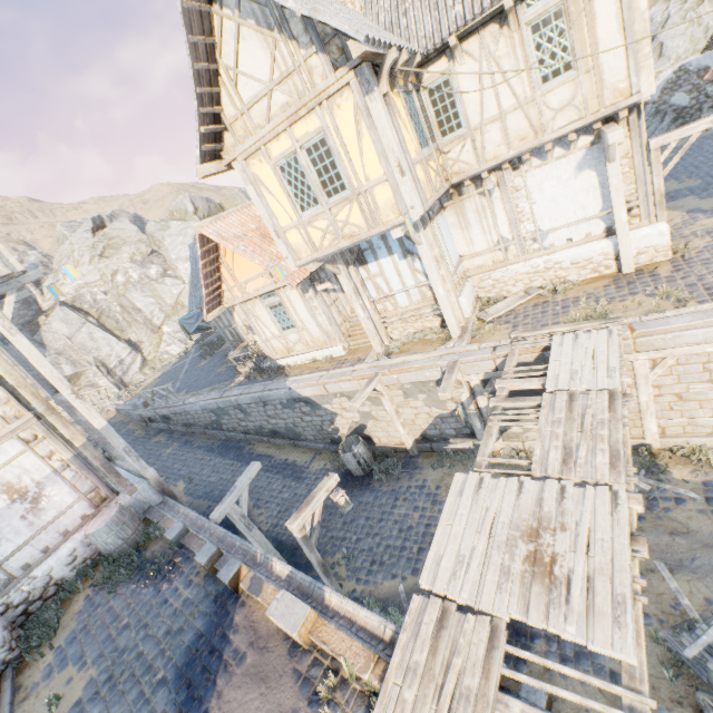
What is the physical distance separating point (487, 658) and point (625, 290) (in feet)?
29.7

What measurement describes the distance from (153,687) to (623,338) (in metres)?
10.9

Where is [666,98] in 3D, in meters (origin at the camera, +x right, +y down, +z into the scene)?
(16.70, -13.88, 19.19)

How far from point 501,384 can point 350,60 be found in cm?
717

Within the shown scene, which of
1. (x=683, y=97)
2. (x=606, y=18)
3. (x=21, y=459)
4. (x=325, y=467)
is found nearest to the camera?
(x=606, y=18)

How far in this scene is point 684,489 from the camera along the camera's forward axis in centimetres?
774

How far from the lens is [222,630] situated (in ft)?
20.0

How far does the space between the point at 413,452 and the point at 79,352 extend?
41237mm

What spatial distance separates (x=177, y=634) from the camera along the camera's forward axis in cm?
643

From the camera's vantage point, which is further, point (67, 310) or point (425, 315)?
point (67, 310)

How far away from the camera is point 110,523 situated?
28.8ft

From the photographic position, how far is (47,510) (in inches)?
352

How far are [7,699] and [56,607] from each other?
1.77 metres

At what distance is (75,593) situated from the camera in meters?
8.79

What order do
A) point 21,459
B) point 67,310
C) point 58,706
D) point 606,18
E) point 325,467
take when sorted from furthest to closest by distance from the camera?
point 67,310
point 325,467
point 21,459
point 606,18
point 58,706

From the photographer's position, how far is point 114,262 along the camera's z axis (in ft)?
133

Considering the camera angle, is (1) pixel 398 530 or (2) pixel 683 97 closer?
(1) pixel 398 530

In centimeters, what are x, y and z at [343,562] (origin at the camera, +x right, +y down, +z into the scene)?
(-36, 578, 1003)

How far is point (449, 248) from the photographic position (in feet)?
36.3

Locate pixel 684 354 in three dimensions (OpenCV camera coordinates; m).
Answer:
(6.71, -0.03, 7.29)

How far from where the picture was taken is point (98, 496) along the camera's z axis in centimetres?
971

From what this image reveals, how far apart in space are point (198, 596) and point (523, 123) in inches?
503

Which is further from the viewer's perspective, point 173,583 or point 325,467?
point 325,467
